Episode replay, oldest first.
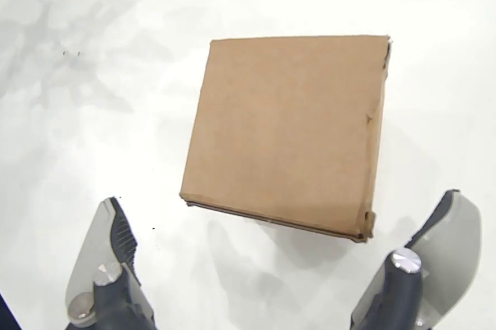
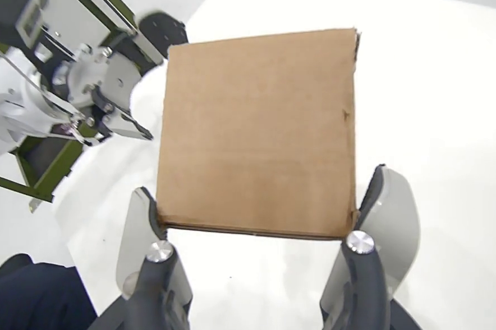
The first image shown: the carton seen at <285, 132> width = 3.3 in
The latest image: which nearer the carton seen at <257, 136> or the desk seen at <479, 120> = the carton
